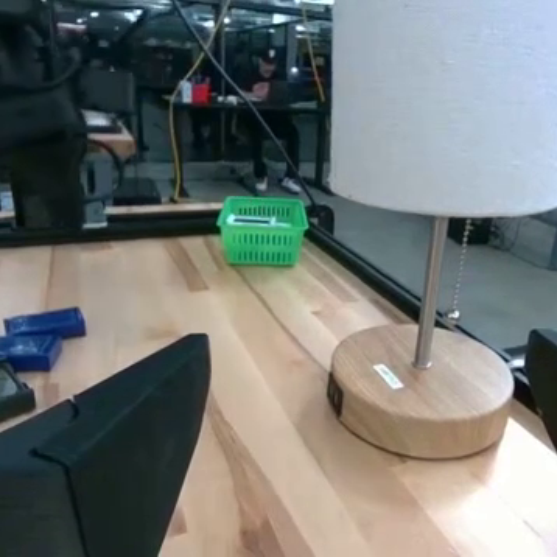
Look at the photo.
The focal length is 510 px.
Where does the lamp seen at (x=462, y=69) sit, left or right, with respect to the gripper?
right
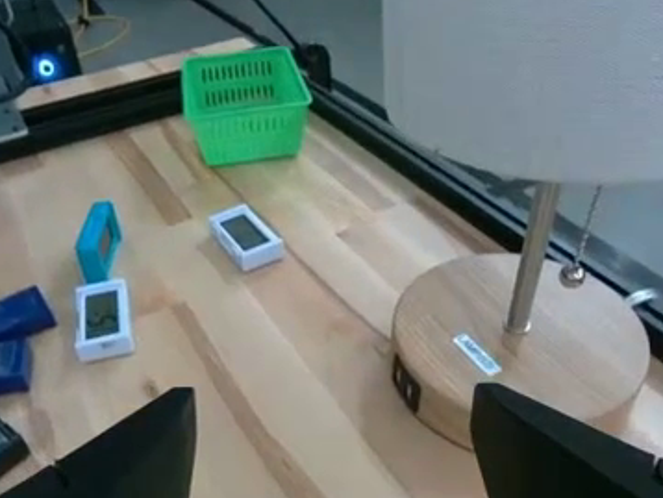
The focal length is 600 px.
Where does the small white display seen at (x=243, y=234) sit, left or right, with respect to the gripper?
left
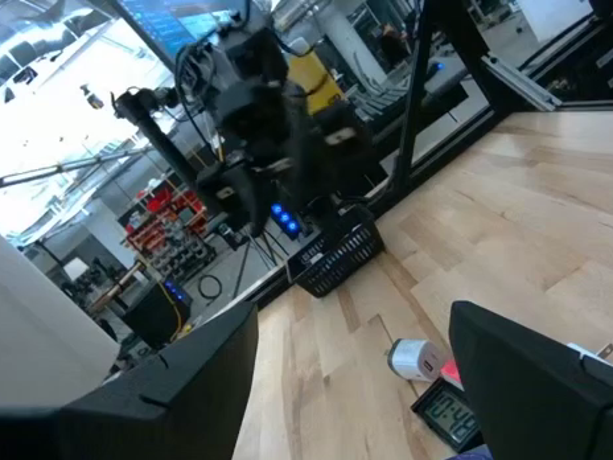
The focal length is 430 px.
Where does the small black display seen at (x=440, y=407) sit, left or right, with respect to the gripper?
right
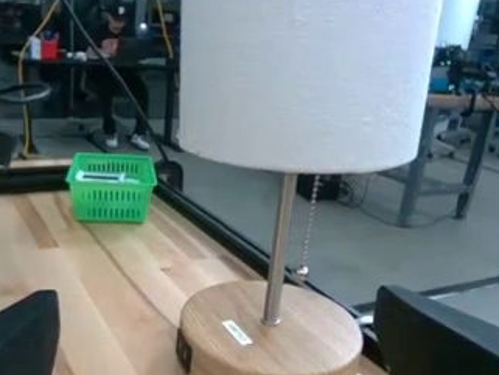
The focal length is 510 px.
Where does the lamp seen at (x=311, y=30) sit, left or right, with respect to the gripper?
right
